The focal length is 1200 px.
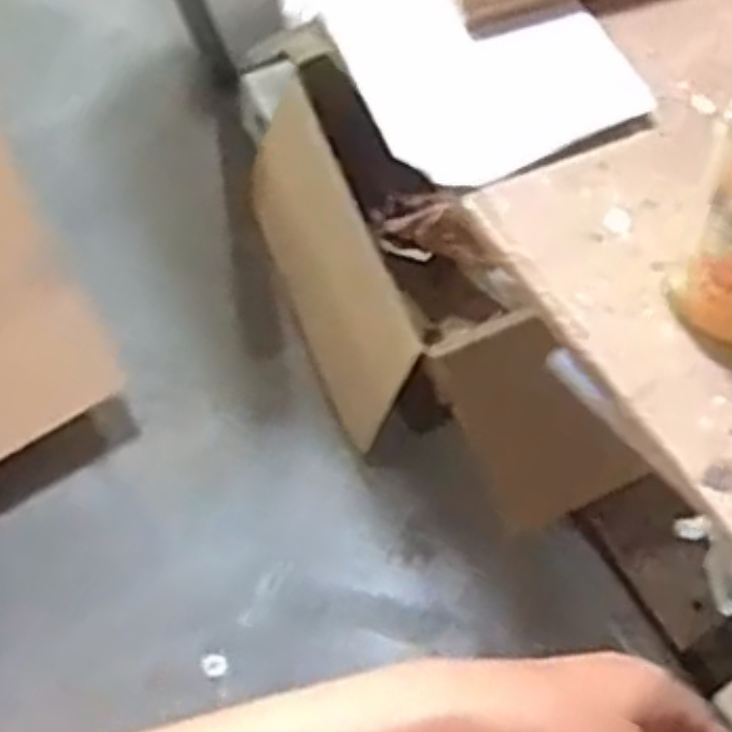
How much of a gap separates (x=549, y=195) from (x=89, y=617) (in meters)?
1.08

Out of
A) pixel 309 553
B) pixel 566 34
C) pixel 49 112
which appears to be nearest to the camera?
pixel 566 34

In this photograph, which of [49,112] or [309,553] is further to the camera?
[49,112]

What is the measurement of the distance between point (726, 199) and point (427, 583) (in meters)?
1.04

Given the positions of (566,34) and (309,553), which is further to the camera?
(309,553)

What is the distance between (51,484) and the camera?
66.03 inches

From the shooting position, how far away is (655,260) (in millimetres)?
664

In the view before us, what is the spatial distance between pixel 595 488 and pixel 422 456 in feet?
0.73

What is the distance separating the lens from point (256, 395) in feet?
5.33

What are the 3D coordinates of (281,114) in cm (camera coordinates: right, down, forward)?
(-11.6, -35.0, 167.9)

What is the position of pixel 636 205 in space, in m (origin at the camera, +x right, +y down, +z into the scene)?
(0.157, -0.093, 0.682)

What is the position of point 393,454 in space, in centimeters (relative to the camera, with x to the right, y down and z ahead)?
(3.8, 11.0, 154.4)

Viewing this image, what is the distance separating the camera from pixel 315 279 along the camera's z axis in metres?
1.60

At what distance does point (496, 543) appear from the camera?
4.897 ft

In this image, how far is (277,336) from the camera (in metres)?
1.61

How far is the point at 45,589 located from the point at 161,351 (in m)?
0.37

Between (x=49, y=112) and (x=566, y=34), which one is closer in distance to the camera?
(x=566, y=34)

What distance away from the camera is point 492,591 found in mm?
1498

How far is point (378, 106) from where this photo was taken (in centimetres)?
74.0

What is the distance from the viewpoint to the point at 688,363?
64.6cm

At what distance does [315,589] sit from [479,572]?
0.20m

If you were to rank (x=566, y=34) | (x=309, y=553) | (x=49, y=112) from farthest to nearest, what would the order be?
(x=49, y=112) → (x=309, y=553) → (x=566, y=34)

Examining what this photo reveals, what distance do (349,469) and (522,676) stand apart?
1.12m
